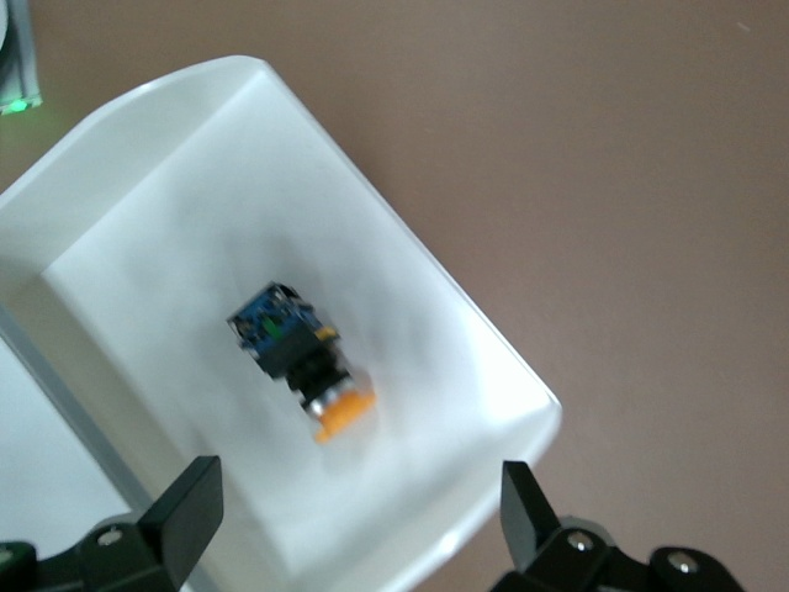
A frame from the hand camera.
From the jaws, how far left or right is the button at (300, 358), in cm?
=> left: 3.9
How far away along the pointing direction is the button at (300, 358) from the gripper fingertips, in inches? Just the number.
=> 3.4
